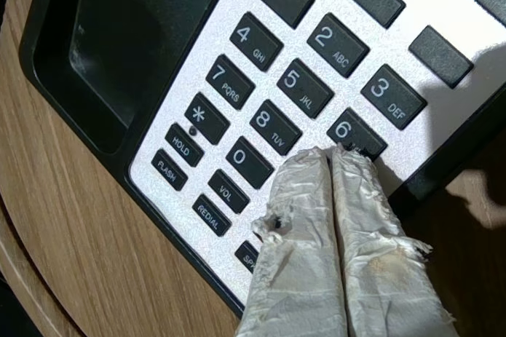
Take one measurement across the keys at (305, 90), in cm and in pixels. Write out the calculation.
Physical span ≈ 1.5 cm
Endpoints: (285, 70), (323, 107)
Span in pixels = √((323 - 285)² + (107 - 70)²) = 53 px
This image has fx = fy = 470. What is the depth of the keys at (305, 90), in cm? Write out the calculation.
Depth = focal length × physical span / span in pixels = 470 × 1.5 / 53 = 13.3 cm
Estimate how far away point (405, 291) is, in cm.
8.2
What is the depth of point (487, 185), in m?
0.156
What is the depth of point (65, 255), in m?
0.245
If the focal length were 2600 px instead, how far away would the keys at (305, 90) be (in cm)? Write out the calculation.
Depth = focal length × physical span / span in pixels = 2600 × 1.5 / 53 = 73.6 cm
